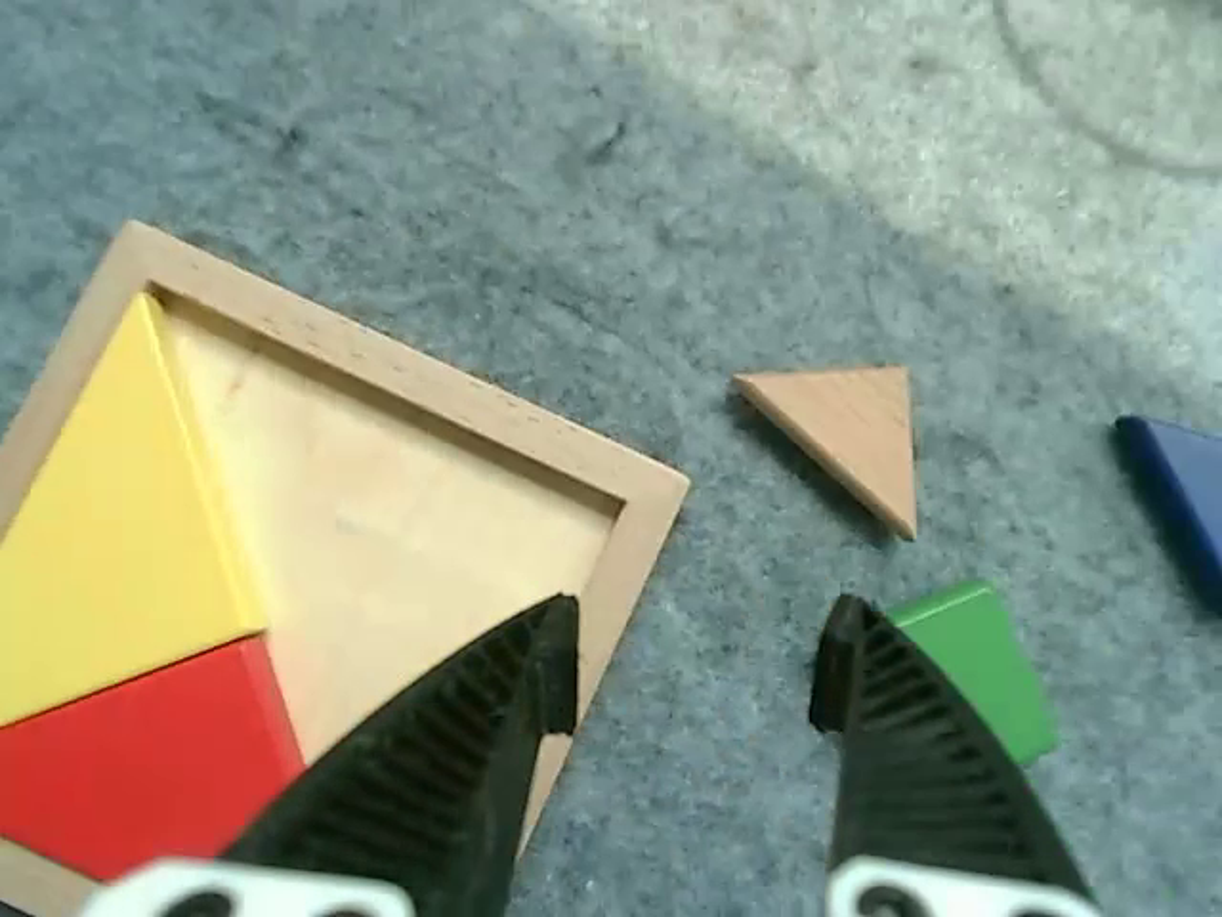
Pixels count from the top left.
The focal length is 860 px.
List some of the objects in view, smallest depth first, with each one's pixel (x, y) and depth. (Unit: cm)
- red triangle block: [178, 759]; 15.8 cm
- yellow triangle block: [119, 562]; 16.1 cm
- green block: [965, 629]; 16.7 cm
- wooden triangle block: [854, 423]; 17.0 cm
- wooden puzzle tray: [371, 507]; 17.1 cm
- blue block: [1179, 469]; 17.3 cm

